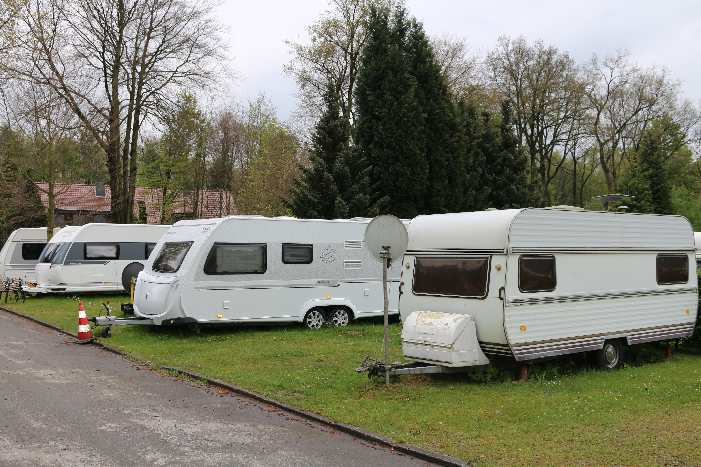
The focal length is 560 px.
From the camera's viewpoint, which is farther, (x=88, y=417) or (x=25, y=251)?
(x=25, y=251)

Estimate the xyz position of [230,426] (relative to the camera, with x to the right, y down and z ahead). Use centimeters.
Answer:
(-137, 220, 643)

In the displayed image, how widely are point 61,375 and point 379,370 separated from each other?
507 centimetres

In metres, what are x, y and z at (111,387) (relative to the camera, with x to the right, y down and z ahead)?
(-3.47, 2.24, 8.16)

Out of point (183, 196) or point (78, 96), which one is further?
point (183, 196)

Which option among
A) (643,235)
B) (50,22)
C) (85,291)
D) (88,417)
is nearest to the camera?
(88,417)

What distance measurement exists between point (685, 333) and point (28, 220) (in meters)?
36.8

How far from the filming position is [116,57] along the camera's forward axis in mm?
27844

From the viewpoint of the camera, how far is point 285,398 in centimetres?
750

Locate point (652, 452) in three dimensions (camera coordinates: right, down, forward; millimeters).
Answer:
(2866, 2085, 5352)

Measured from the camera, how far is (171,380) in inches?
344

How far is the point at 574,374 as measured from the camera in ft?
29.2

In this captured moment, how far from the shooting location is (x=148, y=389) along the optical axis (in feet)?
26.6

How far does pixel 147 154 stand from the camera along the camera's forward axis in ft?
109

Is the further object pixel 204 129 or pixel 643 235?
pixel 204 129

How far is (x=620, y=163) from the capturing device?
43.5 metres

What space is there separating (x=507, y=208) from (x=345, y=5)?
47.3ft

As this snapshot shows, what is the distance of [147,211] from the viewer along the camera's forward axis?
34000mm

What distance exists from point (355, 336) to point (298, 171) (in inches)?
805

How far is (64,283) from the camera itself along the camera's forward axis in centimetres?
2000

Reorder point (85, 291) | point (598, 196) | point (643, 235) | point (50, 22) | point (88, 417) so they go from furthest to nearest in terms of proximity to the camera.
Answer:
1. point (50, 22)
2. point (85, 291)
3. point (598, 196)
4. point (643, 235)
5. point (88, 417)

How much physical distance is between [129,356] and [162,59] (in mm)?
22440

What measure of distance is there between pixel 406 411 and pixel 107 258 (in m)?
16.9
